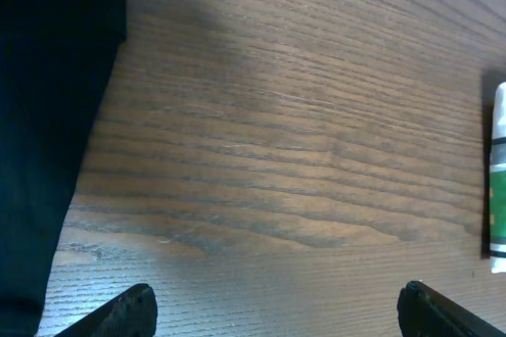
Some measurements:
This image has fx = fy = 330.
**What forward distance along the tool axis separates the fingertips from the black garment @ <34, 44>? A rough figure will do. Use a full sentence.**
Only counting the approach direction, the black garment @ <34, 44> is forward of the fingertip plane by 0.11 m.

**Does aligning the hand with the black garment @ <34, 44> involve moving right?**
no

